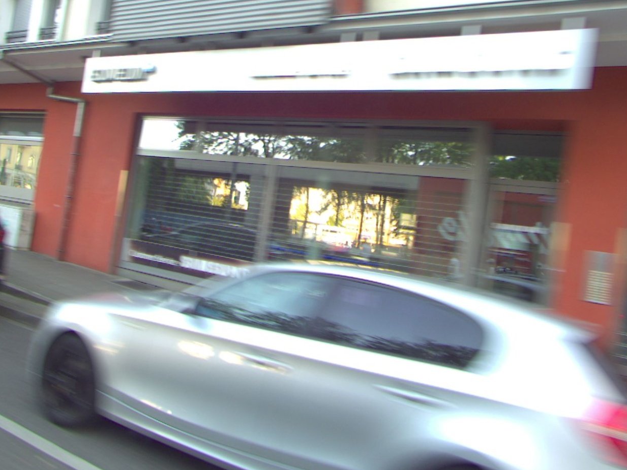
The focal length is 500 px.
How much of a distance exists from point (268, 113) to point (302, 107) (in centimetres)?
62

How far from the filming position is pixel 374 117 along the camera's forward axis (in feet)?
24.6

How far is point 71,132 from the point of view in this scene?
10285 mm

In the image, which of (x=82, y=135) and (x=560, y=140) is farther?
(x=82, y=135)

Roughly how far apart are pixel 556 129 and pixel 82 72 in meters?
8.47

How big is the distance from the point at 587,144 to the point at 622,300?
1.81 m

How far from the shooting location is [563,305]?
6382mm

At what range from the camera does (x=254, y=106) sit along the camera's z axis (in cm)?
834

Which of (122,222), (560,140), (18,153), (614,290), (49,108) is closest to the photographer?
(614,290)

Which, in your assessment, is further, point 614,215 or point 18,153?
point 18,153

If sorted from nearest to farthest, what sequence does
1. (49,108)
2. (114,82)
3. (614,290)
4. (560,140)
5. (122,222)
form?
(614,290)
(560,140)
(114,82)
(122,222)
(49,108)

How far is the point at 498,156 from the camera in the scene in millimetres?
9169

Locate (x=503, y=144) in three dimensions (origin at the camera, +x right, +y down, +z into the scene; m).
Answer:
(3.17, -1.48, 8.73)

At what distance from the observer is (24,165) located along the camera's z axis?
43.2ft

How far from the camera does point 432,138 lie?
8366 millimetres

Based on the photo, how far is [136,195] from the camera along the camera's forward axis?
384 inches

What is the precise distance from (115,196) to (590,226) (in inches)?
312

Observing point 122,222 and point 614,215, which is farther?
point 122,222

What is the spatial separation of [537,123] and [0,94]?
11628 mm

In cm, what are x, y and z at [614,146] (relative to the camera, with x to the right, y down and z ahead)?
(352, -101, 624)

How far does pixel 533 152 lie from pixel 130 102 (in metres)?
7.39

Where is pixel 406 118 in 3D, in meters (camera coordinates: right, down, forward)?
(1.32, -1.62, 7.34)

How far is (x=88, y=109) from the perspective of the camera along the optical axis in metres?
10.1
